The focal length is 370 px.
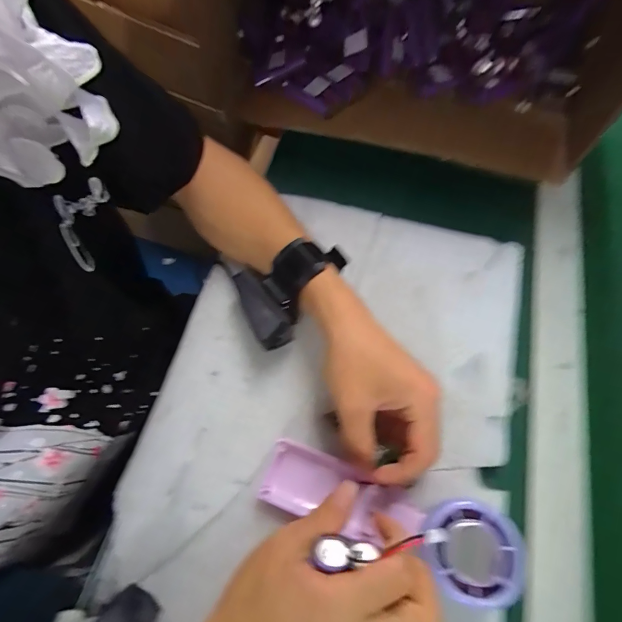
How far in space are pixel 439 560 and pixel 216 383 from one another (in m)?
0.198

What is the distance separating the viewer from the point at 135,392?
1.109 ft

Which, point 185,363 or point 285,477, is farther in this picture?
point 185,363

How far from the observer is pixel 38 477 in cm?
23.8

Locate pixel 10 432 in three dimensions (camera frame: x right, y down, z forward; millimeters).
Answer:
(-199, 81, 241)

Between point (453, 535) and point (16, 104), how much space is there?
0.345 m

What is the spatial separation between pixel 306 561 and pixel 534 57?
21.92 inches

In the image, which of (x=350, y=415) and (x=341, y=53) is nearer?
(x=350, y=415)

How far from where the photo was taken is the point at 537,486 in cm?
28.6

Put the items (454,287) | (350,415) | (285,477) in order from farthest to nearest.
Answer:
(454,287) → (285,477) → (350,415)

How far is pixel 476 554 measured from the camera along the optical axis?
21.5 centimetres

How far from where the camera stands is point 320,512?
216 millimetres

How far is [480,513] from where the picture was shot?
0.739 ft

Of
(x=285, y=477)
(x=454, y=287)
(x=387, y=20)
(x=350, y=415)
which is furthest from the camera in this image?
(x=387, y=20)

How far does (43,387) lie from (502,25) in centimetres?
63.1

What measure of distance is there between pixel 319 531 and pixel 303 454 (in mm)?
70

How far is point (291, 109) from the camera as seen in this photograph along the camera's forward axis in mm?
439

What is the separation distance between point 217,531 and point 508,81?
560 mm

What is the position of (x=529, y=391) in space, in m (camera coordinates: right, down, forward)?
(0.189, 0.070, 0.321)

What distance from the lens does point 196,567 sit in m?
0.251

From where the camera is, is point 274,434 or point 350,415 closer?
point 350,415

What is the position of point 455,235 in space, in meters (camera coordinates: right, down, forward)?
(0.144, -0.075, 0.369)

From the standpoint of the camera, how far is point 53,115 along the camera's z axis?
0.660 feet
